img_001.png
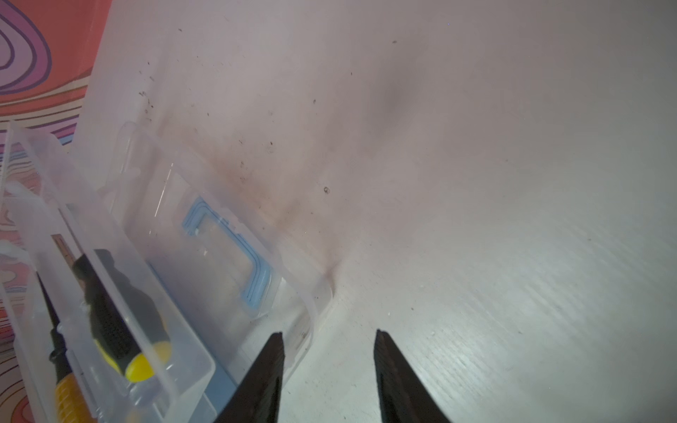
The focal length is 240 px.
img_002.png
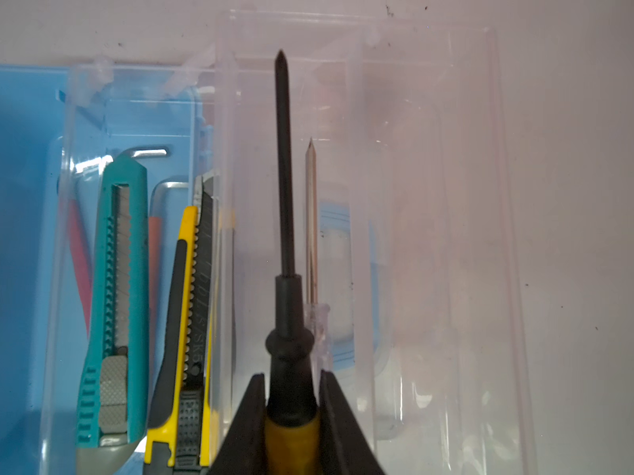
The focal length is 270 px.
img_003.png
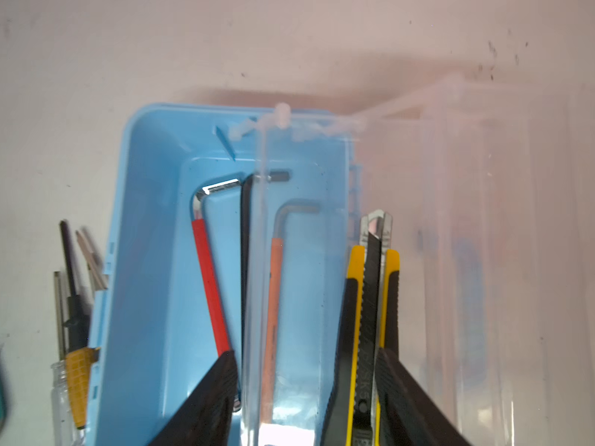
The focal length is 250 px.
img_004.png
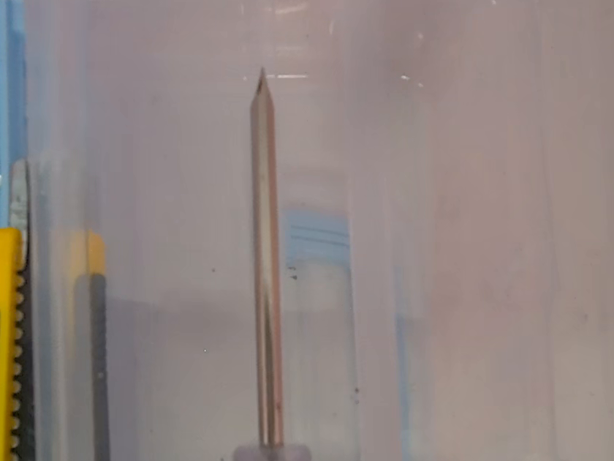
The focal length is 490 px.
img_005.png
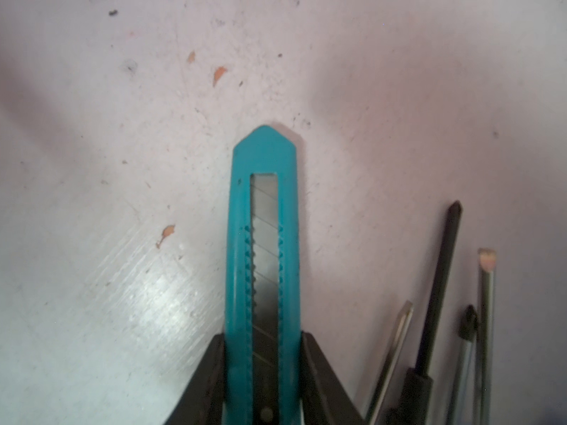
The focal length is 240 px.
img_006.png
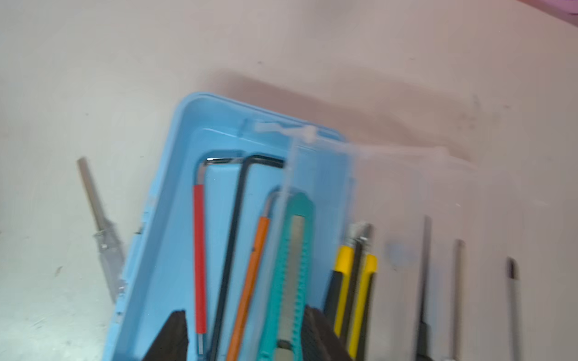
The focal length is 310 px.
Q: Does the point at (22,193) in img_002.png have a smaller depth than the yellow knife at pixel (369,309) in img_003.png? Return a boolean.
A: false
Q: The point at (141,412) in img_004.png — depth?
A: ~0.195 m
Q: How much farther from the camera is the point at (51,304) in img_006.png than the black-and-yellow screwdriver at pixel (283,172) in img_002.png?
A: 0.176 m
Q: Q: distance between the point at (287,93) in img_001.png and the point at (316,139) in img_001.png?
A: ~0.052 m
